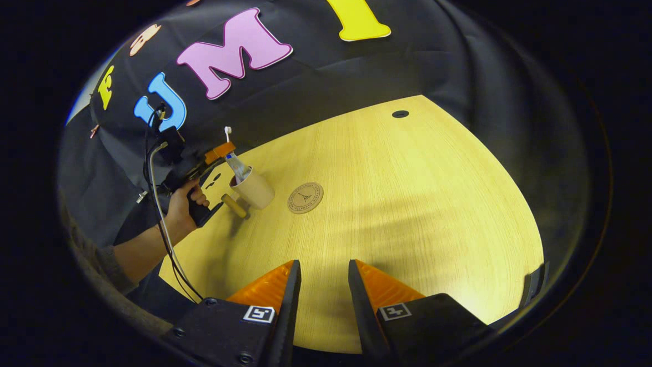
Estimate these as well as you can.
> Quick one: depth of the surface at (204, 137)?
64.8 centimeters
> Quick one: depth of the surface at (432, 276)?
17.2 centimeters
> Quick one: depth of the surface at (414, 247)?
21.6 centimeters
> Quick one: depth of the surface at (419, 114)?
43.8 centimeters
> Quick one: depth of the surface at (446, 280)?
15.7 centimeters
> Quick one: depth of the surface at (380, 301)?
8.2 centimeters
